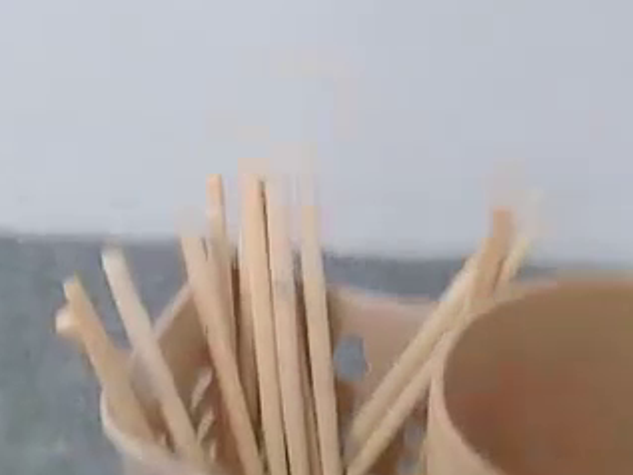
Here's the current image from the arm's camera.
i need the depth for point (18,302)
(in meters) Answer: 0.427
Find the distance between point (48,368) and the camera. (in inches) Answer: 15.6
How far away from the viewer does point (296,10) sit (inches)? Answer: 16.4
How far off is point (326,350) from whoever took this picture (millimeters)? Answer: 224
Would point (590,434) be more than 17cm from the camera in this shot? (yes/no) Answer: Yes
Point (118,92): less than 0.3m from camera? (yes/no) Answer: No
